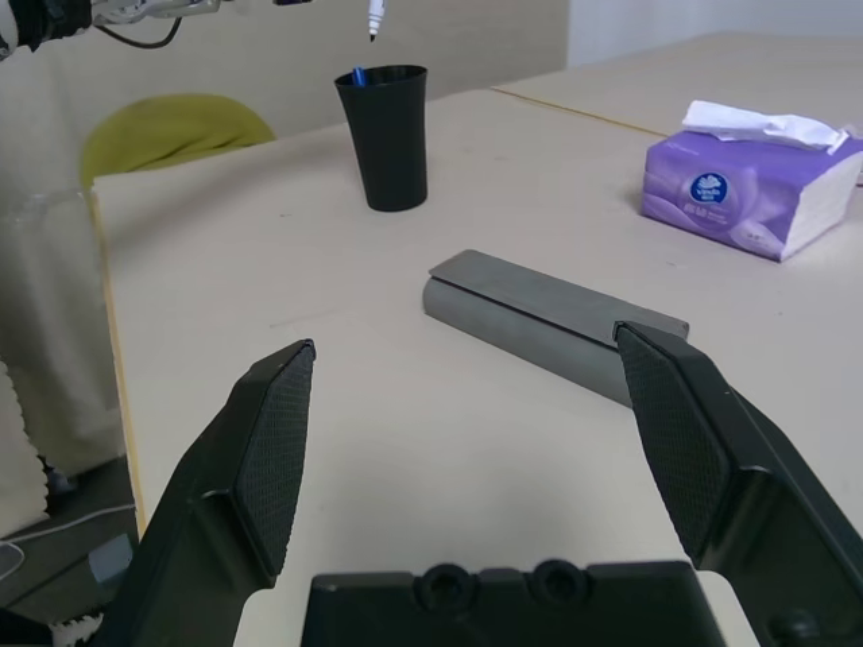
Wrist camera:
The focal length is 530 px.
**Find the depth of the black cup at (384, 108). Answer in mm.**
450

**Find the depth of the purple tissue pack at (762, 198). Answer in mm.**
363

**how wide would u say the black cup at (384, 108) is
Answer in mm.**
65

